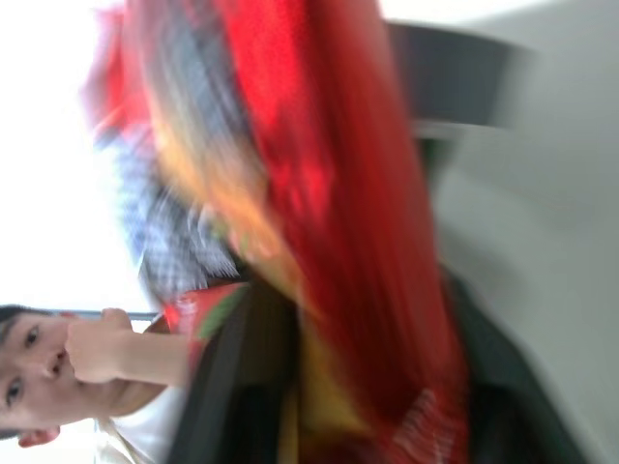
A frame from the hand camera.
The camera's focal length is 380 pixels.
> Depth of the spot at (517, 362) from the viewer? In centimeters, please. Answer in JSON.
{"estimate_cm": 6}
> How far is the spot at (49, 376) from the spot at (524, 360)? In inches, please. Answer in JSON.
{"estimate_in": 23}
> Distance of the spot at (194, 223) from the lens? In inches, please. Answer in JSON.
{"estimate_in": 4}
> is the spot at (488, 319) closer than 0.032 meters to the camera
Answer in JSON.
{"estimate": false}
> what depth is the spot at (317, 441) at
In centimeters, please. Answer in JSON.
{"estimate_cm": 7}
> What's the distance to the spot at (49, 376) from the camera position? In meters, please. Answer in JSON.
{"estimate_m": 0.49}
